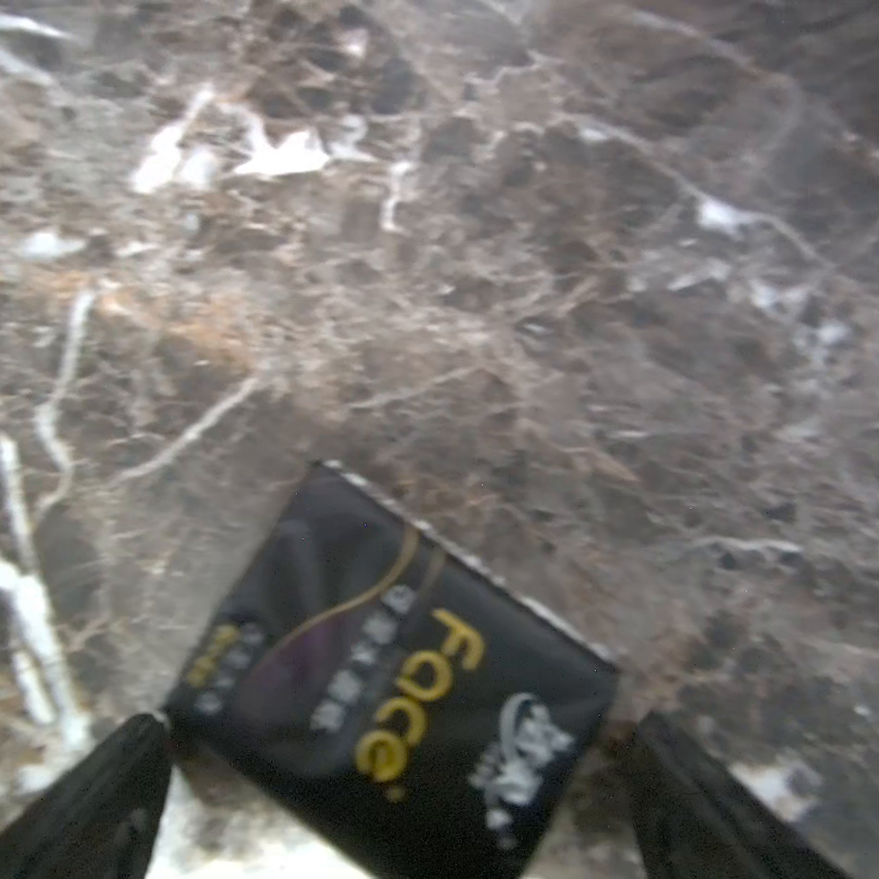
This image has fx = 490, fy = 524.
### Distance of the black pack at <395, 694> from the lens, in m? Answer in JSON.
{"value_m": 0.082}

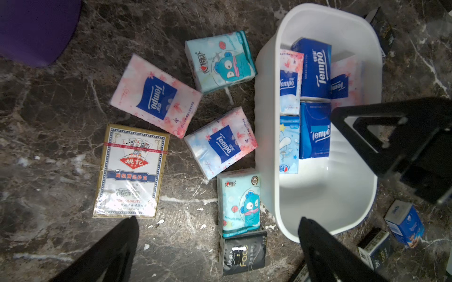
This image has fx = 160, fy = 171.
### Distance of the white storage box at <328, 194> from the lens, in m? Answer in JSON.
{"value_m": 0.248}

